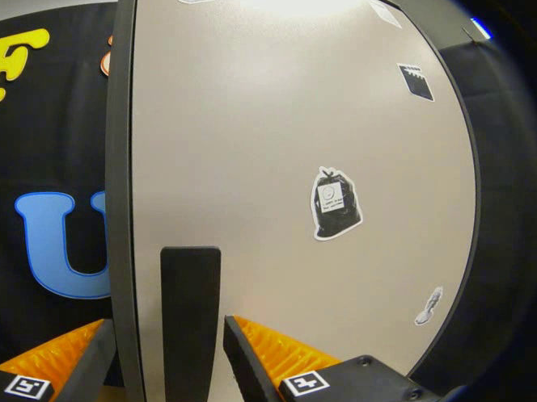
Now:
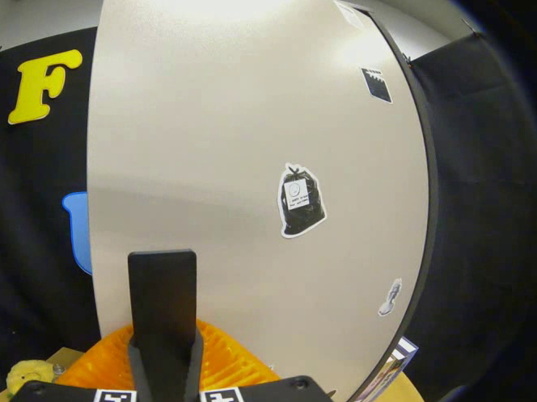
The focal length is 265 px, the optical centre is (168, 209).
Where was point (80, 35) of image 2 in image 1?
[50, 14]
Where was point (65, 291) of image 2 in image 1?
[21, 308]
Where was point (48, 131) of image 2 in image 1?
[4, 121]
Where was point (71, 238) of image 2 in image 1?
[26, 246]
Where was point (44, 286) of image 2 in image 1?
out of view
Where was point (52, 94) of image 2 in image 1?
[10, 76]
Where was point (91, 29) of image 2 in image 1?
[64, 10]
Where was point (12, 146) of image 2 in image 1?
out of view
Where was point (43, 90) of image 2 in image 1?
[0, 72]
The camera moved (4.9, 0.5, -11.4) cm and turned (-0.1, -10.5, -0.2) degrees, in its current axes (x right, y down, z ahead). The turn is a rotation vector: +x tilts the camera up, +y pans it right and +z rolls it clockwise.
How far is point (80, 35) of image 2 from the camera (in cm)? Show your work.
In image 1: (50, 14)
Lens distortion: too large to triangulate
Depth ≈ 78.2 cm
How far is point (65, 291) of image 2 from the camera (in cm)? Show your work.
In image 1: (21, 308)
Lens distortion: too large to triangulate
Depth ≈ 81.9 cm
